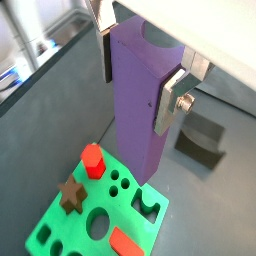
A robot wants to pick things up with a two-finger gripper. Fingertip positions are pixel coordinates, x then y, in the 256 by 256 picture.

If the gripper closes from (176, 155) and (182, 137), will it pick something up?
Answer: No

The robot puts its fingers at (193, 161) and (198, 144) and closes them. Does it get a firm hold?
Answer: Yes

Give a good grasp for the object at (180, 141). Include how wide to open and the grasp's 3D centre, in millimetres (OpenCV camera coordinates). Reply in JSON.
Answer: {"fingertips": [[189, 159], [198, 142]], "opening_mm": 54, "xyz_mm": [197, 46, 443]}

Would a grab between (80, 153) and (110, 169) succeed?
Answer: Yes

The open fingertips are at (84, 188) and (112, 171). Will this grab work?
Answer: No

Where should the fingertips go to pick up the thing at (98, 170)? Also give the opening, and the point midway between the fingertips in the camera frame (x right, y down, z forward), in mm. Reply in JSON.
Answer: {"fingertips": [[80, 170], [106, 156]], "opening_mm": 68, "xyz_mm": [-76, 64, 386]}

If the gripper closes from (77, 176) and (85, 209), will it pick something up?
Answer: Yes

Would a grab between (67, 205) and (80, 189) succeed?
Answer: No

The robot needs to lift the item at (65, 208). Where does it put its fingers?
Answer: [[59, 214], [87, 182]]

